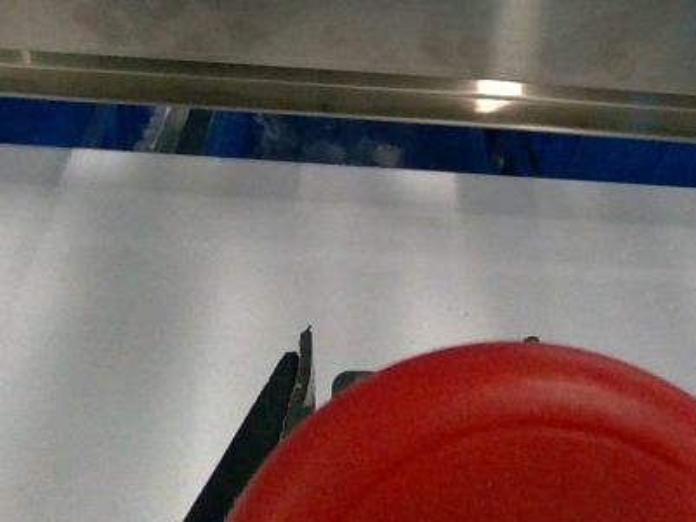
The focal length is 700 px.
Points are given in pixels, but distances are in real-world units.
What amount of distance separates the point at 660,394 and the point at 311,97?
322 millimetres

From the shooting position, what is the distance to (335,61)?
0.355m

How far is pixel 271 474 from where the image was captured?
73 mm

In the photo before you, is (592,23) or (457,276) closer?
(592,23)

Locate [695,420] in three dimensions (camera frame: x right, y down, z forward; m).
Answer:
(0.037, 0.017, 0.076)

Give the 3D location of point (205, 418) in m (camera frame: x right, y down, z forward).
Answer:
(-0.074, 0.082, 0.366)

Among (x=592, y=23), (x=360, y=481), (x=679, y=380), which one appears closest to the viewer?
(x=360, y=481)

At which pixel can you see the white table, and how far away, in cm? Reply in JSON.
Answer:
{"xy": [40, 314], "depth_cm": 39.5}

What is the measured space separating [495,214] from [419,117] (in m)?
0.111

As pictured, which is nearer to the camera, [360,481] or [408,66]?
[360,481]

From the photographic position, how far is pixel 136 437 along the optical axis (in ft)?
1.170

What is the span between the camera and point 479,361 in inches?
2.95

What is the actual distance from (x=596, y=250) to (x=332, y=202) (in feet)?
0.569

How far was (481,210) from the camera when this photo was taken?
0.462 meters

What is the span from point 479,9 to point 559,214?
0.180 metres

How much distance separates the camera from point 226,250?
0.430 metres

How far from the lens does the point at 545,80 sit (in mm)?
360

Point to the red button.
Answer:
(542, 503)

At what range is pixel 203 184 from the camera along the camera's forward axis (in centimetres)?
46.1
